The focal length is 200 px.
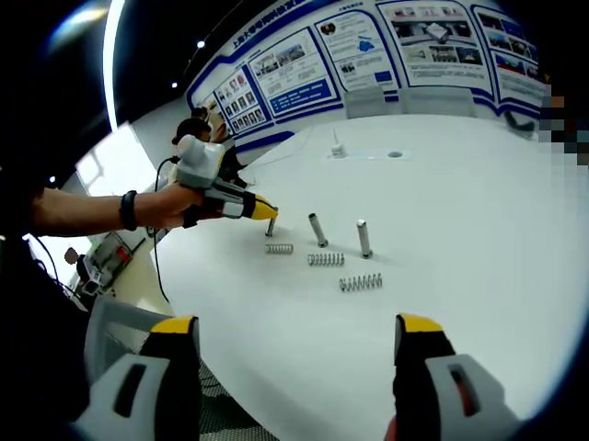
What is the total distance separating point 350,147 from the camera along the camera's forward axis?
1.942ft

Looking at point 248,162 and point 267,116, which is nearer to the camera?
point 267,116

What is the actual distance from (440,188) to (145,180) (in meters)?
4.64

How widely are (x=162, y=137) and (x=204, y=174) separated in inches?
183.98

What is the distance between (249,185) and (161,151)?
4.26 metres

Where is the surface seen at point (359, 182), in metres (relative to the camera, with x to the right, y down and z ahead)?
(0.134, -0.099, 0.401)

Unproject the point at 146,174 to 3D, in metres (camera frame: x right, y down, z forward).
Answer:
(-3.268, -1.158, 3.130)

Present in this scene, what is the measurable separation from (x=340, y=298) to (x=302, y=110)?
265.5 centimetres

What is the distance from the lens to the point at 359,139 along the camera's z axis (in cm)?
63.3

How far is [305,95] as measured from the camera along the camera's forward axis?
2077 mm

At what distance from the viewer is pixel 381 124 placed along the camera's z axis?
0.71 m

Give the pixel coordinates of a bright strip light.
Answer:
(108, 63)

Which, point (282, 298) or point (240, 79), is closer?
point (282, 298)

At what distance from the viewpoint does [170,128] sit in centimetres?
336.8

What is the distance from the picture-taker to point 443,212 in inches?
9.63

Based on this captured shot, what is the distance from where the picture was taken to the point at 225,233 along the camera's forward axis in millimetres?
445

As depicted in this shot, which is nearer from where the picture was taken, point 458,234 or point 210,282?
point 458,234

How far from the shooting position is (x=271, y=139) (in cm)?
298.2
